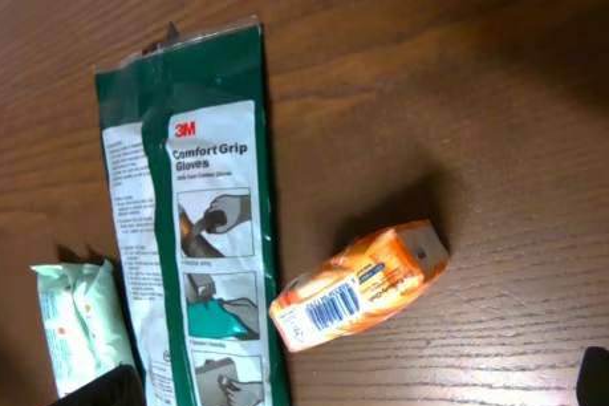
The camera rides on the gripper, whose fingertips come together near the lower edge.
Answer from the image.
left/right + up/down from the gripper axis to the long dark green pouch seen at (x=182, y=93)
Left by 100 mm, up by 43 mm.

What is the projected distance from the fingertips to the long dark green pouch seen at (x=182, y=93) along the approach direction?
192 mm.

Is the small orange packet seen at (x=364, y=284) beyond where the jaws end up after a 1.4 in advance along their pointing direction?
Yes.

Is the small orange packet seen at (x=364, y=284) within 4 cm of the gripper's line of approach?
Yes.

